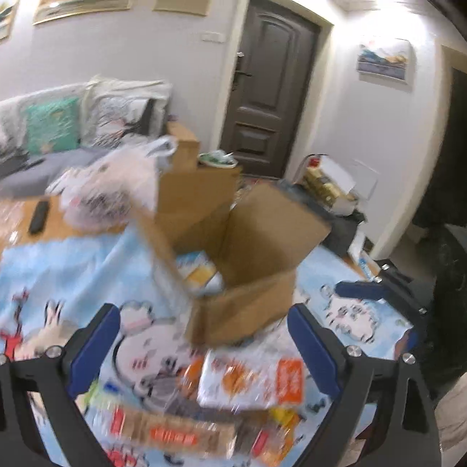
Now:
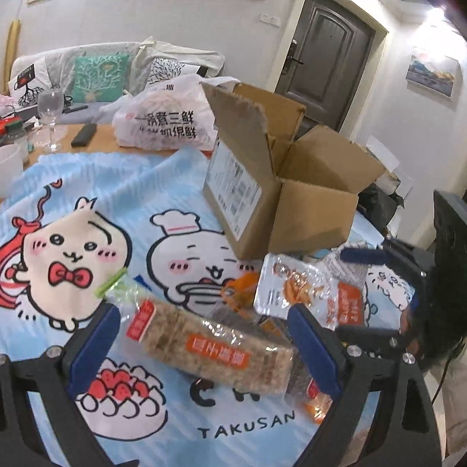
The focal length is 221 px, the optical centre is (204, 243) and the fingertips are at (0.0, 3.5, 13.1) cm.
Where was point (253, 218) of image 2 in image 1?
[189, 324]
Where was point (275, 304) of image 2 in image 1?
[215, 394]
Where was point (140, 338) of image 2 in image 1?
[119, 434]
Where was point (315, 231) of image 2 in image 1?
[251, 324]
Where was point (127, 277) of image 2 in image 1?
[100, 386]
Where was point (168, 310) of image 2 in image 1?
[134, 413]
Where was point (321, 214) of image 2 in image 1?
[254, 309]
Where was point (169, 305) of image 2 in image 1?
[134, 409]
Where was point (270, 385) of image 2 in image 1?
[216, 454]
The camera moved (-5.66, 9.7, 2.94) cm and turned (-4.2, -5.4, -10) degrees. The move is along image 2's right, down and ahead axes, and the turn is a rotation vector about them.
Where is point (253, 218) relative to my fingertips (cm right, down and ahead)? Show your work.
In image 1: (189, 324)
Lens distortion: small
Without the rotation = (189, 324) rotated by (4.2, 5.4, 10) degrees = (198, 304)
Parallax in y = 304 − 218 = 86 px
Pixels from centre = 304 − 243 = 61 px
Depth = (focal length × move down − pixels from centre × move ahead) ÷ parallax = (221 × 9.7 − 61 × 2.94) ÷ 86 = (2143.7 − 179.34) ÷ 86 = 1964.36 ÷ 86 = 22.8 cm
Right of the camera = (x − centre x) × depth ÷ focal length = (253 − 204) × 22.8 ÷ 221 = 5.1 cm
Down from the camera = (y − centre y) × depth ÷ focal length = (218 − 243) × 22.8 ÷ 221 = -2.6 cm
Offset = (right, down, depth) − fingertips = (5.1, -2.6, 22.8) − (0.0, 3.5, 13.1) = (5.1, -6.1, 9.7) cm
Would closing now pinch that exact spot? no
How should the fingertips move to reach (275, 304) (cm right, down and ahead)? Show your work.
In image 1: (215, 394)
Lens distortion: too large to triangulate
Estimated depth ≈ 17.6 cm
Right of the camera ≈ 6.0 cm
Down from the camera ≈ 5.1 cm
Offset = (right, down, depth) − fingertips = (6.0, 5.1, 17.6) − (0.0, 3.5, 13.1) = (6.0, 1.6, 4.5) cm
Would closing now pinch that exact spot? no
